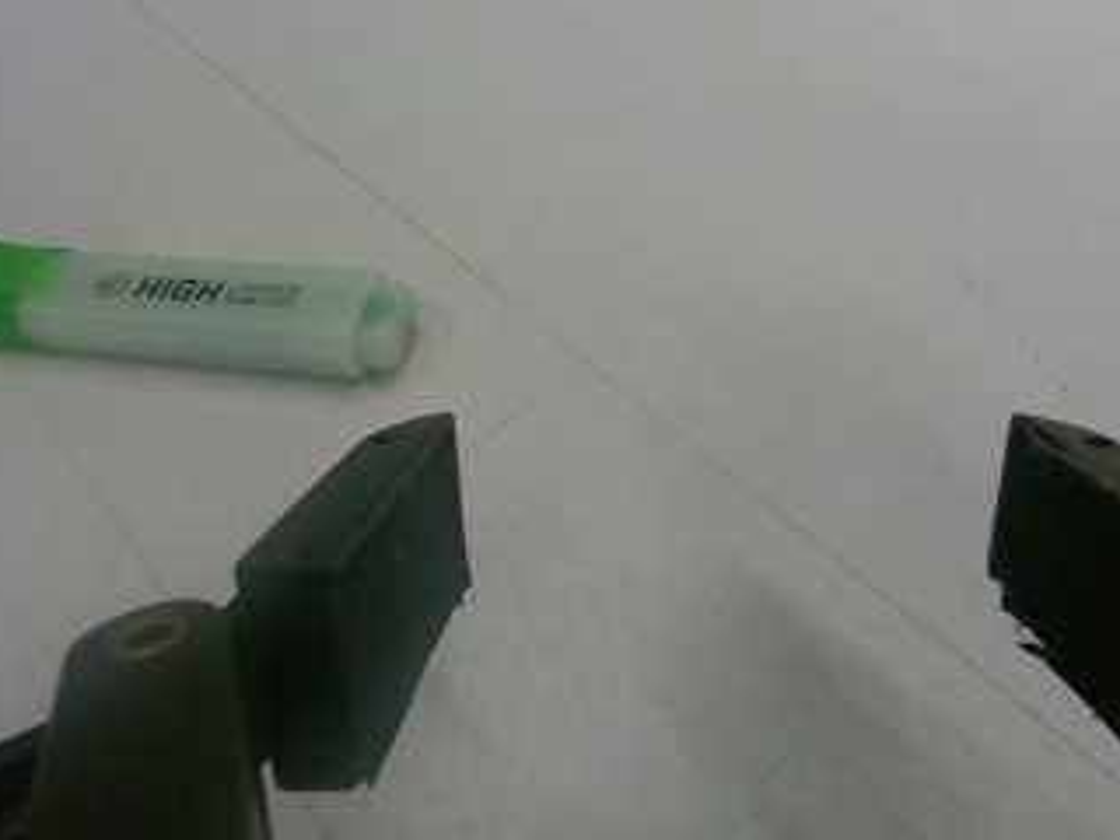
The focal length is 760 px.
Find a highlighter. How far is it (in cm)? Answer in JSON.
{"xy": [166, 316], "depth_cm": 16.0}
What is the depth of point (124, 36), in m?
0.253
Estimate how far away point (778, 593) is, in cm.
14.1
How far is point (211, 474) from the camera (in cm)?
15.3
